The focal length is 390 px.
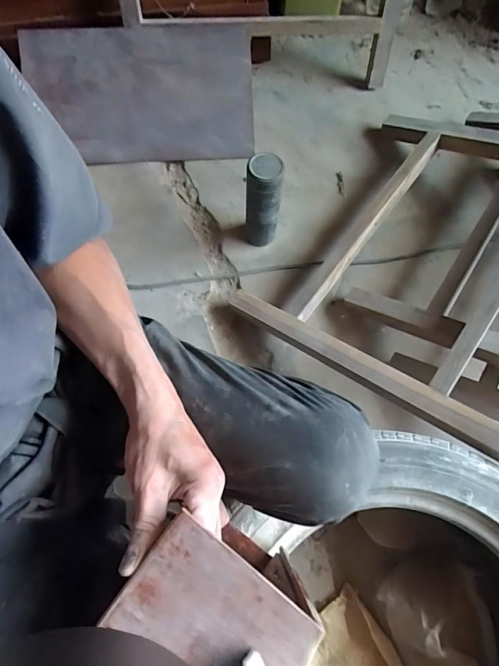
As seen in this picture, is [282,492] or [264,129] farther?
[264,129]

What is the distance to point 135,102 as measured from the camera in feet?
3.020

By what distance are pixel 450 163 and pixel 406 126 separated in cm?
16.0

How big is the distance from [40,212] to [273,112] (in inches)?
37.95

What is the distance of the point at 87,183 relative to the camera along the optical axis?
351 millimetres

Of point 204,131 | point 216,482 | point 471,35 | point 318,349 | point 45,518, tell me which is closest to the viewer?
point 216,482

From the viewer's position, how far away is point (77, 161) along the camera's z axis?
1.114 ft

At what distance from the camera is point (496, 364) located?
686 mm

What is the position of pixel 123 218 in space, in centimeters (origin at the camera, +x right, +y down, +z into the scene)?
(-28.8, -26.1, 89.7)

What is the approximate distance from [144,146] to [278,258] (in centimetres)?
43.6

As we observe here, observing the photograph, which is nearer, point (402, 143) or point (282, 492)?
point (282, 492)

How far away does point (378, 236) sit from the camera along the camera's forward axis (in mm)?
882

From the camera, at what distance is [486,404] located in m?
0.683

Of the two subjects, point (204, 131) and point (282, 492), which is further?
point (204, 131)

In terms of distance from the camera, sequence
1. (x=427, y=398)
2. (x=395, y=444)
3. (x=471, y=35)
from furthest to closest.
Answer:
(x=471, y=35) → (x=427, y=398) → (x=395, y=444)

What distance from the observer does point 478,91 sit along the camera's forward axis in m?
1.148

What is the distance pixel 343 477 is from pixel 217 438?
109mm

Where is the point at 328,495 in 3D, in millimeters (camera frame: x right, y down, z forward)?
(62, 128, 311)

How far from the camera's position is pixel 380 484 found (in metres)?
0.540

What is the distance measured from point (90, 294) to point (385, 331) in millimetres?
659

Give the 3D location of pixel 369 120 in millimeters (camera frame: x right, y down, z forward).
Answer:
(322, -570, 1056)

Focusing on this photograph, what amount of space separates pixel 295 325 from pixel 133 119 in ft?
2.102

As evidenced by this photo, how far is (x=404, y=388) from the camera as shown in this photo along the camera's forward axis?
634mm
